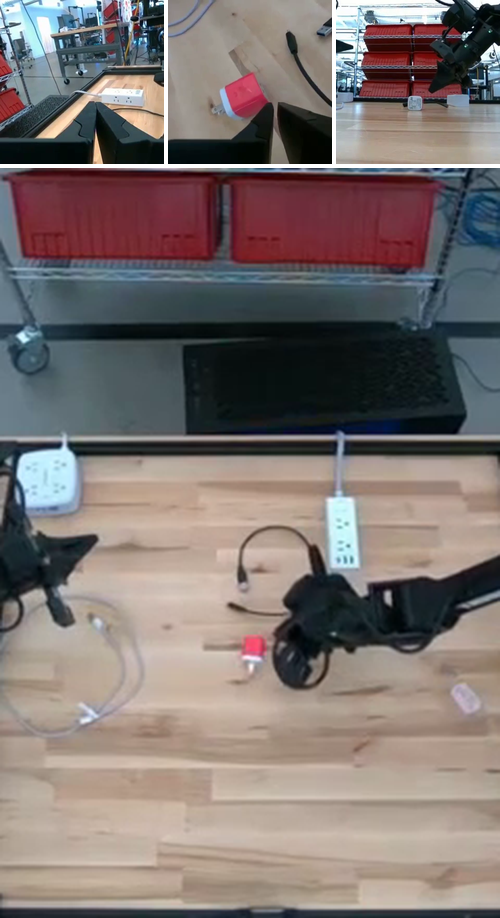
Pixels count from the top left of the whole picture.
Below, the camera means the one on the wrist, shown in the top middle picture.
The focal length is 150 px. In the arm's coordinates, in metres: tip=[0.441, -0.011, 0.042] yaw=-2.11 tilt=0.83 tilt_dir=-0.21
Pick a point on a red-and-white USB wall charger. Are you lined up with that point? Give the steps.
Red-and-white USB wall charger: at (242, 96)
Spot straight below the gripper: (285, 118)
Gap right in the picture ≈ -0.032 m
Gap up in the picture ≈ 0.016 m
Picture right, in the arm's axes = (cos(yaw), sin(yaw)) = (cos(-2.11), sin(-2.11)) = (-0.513, -0.858)
Picture up, in the arm's axes = (-sin(yaw), cos(yaw)) = (0.858, -0.513)
Move = gap right * picture right + gap up * picture up = -0.032 * (-0.513, -0.858) + 0.016 * (0.858, -0.513) = (0.030, 0.019) m
Target = tip + move = (0.441, -0.011) + (0.030, 0.019) = (0.471, 0.008) m
Length of the move = sqrt(0.030^2 + 0.019^2) = 0.036 m
Lined up (within 0.02 m)? 0.036 >= 0.02, so no
